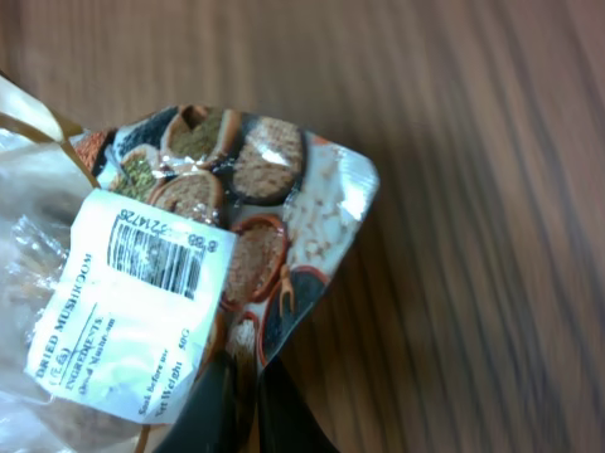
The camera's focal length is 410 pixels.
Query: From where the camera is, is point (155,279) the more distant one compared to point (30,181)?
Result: No
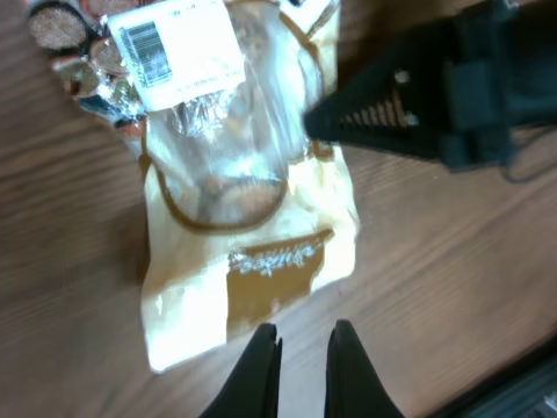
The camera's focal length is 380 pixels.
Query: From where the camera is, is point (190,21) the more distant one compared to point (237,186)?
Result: No
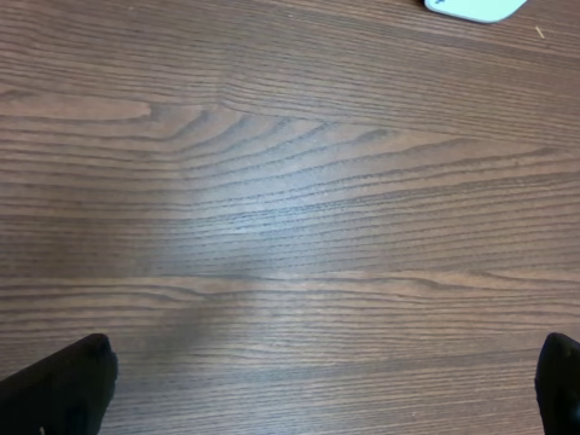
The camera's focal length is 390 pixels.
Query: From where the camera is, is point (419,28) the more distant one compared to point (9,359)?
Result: Yes
